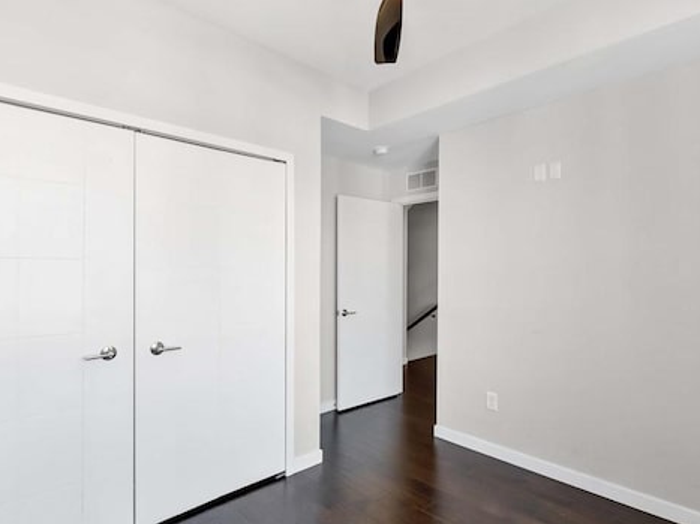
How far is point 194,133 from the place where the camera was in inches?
88.2

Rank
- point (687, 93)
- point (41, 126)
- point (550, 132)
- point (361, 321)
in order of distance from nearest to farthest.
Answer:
point (41, 126)
point (687, 93)
point (550, 132)
point (361, 321)

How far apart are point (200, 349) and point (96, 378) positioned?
50 centimetres

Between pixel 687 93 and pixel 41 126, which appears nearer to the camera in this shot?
pixel 41 126

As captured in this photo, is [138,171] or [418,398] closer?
[138,171]

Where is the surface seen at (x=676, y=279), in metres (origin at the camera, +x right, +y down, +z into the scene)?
(1.73, 0.09, 2.15)

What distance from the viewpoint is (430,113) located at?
285 centimetres

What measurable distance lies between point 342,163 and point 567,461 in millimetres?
3029

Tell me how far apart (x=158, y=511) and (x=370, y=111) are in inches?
114

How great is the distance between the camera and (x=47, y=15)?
1.83 meters

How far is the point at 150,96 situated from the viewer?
7.02ft

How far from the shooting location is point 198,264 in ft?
7.46

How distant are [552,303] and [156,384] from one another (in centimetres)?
239

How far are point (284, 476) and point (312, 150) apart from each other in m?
2.16

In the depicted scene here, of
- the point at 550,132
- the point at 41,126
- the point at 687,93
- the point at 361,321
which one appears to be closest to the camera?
the point at 41,126

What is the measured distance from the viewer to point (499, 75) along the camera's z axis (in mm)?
2406

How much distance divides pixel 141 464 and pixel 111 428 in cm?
26

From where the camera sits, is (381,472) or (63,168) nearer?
(63,168)

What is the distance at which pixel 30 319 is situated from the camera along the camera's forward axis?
176cm

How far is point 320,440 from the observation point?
10.2 ft

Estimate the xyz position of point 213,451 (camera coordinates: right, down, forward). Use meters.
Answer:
(-0.77, 1.08, 2.32)

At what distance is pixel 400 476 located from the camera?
2.63 metres

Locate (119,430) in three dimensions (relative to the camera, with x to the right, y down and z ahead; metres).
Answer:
(-1.11, 0.82, 1.99)
